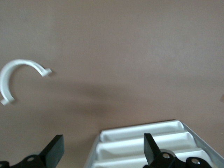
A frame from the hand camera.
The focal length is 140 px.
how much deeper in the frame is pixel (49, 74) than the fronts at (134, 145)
About 7.4 cm further away.

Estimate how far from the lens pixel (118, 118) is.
Pixel (118, 118) sits about 45.4 cm away.

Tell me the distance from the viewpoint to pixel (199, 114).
43.5 cm from the camera.

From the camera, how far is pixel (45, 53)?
43.9 cm, roughly.

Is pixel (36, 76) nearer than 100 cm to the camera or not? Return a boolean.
true

